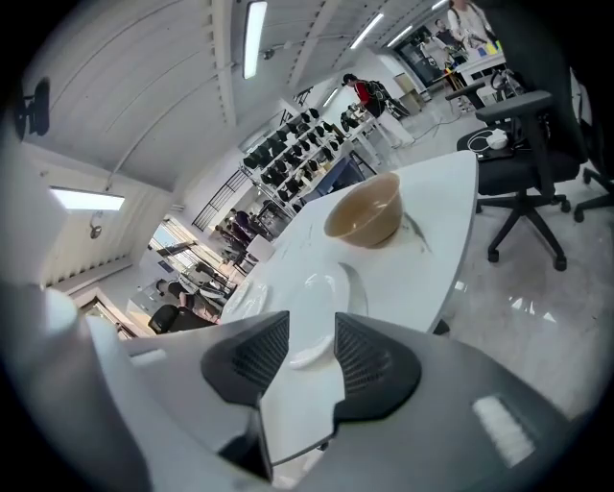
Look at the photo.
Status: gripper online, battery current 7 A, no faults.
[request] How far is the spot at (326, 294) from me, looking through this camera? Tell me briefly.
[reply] Maybe 18.3 centimetres.
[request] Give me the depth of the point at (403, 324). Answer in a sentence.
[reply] It's about 9.1 centimetres away.
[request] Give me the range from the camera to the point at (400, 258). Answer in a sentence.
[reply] It's roughly 13.4 centimetres from the lens.
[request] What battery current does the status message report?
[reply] 7 A
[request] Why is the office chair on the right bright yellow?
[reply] It isn't yellow; it's black.
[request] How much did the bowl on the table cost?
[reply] The photo can't show that.
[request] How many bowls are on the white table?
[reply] One.
